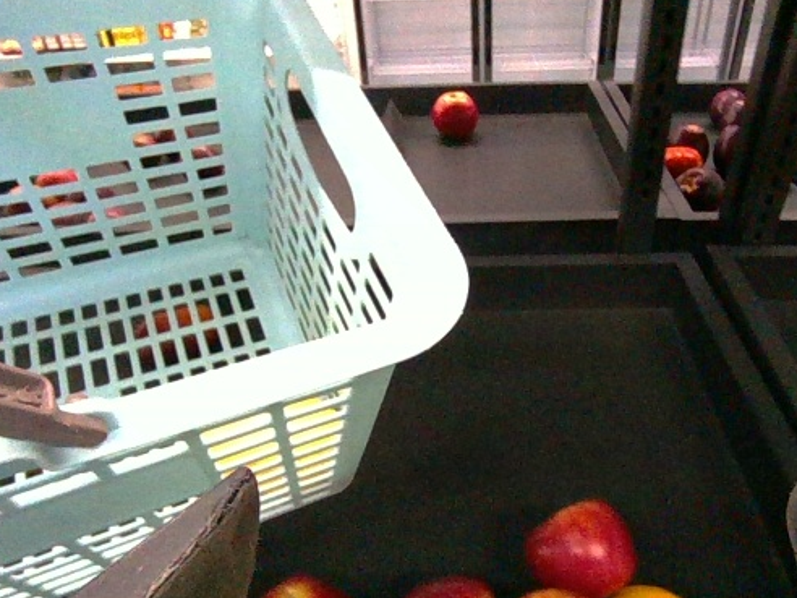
Operator: To line up with the wide brown ribbed handle at (7, 401), should the gripper sidestep left or right?
Robot: left
Operator: Does the wide brown ribbed handle at (7, 401) lie farther from the camera than the basket at (154, 253), or closer to it?
Robot: closer
Operator: Answer down or up: on screen, which way is the wide brown ribbed handle at (7, 401) from the basket at (154, 253)?
Robot: down
Operator: Are the fingertips left or right of the basket at (154, 253) from this viewpoint?
Robot: right
